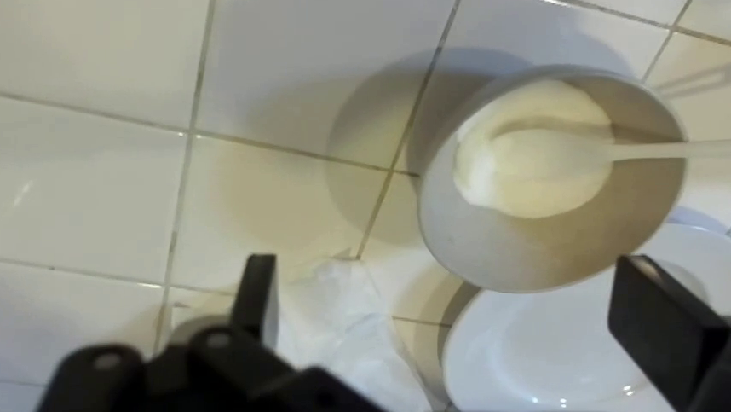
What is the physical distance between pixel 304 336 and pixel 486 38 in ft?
0.742

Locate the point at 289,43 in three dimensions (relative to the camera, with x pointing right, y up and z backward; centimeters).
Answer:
(-3.7, 7.8, -30.1)

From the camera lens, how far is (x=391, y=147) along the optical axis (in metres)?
0.341

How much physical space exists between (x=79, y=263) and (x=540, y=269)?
0.265 m

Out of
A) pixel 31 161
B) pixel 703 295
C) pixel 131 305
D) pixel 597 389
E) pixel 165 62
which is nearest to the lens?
pixel 165 62

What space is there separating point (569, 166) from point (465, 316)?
11.8 centimetres

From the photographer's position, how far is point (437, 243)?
309mm

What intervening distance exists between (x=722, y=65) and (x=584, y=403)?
0.264 meters

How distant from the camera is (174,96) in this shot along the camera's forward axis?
310 millimetres

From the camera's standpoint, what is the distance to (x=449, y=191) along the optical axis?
0.329 m

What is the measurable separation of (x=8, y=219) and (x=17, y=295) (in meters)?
0.060

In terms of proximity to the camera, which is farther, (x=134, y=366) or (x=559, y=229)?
(x=559, y=229)

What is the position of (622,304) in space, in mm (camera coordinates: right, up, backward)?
(64, -25, -160)

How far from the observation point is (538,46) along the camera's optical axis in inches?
12.43

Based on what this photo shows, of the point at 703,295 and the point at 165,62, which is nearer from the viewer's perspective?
the point at 165,62

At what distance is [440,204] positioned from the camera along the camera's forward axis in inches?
12.56

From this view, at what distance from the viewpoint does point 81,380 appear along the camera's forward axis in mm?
99

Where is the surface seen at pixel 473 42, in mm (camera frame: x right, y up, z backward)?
(53, 80, -311)

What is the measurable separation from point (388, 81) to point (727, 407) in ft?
0.808

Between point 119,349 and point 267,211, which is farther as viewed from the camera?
point 267,211

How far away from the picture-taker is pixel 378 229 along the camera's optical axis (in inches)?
14.68

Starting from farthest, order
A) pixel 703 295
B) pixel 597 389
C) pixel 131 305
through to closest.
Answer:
pixel 597 389 → pixel 703 295 → pixel 131 305

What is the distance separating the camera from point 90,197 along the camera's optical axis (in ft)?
1.111
